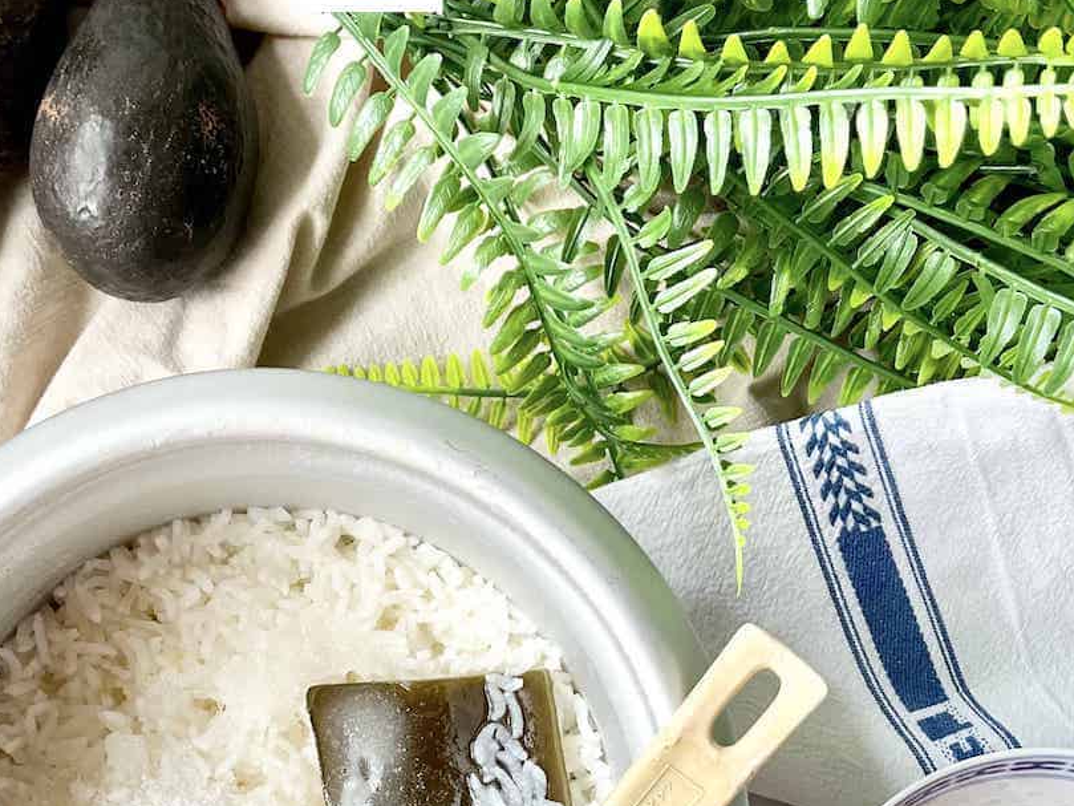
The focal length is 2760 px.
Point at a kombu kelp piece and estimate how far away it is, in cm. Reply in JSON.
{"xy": [441, 778], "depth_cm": 61.6}
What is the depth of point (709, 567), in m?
0.664
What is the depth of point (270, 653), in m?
0.640
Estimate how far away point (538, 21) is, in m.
0.594
